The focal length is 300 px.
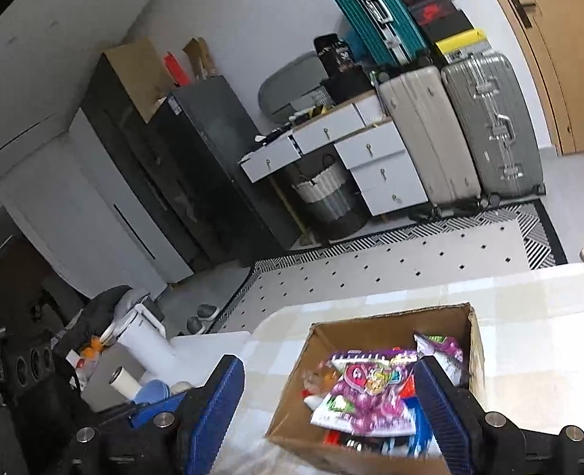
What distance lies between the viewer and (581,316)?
22.0 centimetres

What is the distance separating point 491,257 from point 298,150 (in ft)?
3.834

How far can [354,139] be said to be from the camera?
150.7 cm

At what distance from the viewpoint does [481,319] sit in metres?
0.324

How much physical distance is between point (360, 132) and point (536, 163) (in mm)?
925

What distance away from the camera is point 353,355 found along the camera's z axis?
268 mm

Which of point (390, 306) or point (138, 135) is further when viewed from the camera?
point (138, 135)

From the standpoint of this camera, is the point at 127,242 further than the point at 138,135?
Yes

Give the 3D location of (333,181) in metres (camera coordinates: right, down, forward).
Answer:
(0.245, -0.342, 1.781)

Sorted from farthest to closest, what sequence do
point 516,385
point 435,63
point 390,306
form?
point 435,63
point 390,306
point 516,385

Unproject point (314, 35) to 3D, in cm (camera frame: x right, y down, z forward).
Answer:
(9.9, -136.3, 164.5)

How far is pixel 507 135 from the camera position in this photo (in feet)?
3.461

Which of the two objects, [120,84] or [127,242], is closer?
[120,84]

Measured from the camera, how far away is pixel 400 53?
3.819 feet

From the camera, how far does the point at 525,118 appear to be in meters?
0.967

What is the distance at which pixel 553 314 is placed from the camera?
0.830ft

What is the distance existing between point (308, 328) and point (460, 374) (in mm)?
346

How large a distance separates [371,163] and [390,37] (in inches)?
27.88

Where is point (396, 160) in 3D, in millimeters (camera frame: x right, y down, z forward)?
(536, -422, 1460)

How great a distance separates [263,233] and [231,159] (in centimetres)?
58.7

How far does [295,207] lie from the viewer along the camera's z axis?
6.911ft

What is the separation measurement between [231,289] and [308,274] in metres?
0.782

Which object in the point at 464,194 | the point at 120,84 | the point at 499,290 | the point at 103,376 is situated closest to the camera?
the point at 499,290
